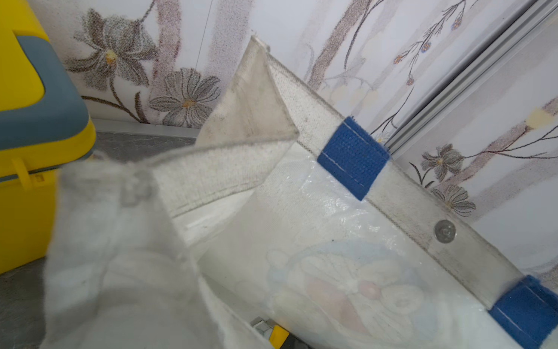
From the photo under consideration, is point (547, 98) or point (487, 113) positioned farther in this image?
point (487, 113)

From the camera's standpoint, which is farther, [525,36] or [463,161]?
[463,161]

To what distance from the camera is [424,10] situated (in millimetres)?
446

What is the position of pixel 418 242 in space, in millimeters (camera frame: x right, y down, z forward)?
(89, 41, 158)

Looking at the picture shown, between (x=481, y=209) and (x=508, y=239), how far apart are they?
0.077 metres

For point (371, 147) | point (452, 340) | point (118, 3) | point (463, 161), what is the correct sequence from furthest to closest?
point (463, 161) → point (118, 3) → point (452, 340) → point (371, 147)

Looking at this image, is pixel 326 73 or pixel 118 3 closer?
pixel 118 3

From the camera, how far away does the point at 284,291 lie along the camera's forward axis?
22.1cm

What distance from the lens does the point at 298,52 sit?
41.5 centimetres

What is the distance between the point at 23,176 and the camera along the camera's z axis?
0.439 ft

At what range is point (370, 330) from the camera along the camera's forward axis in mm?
206

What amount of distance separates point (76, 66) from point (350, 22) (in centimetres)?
38.8

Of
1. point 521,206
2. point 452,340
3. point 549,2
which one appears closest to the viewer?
point 452,340

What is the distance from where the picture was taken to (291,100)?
0.459 ft

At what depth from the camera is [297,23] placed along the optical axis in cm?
37.5

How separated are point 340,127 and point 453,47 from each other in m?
0.590

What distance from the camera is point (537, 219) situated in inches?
20.34

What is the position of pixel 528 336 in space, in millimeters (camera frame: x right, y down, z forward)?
(151, 92, 148)

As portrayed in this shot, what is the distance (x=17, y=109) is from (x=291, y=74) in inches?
5.98

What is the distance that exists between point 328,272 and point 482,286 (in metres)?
0.097

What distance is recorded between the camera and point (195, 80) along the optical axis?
37.9cm

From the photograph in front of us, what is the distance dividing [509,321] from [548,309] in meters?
0.022

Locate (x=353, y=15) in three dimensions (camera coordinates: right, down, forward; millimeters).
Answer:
(119, -236, 401)
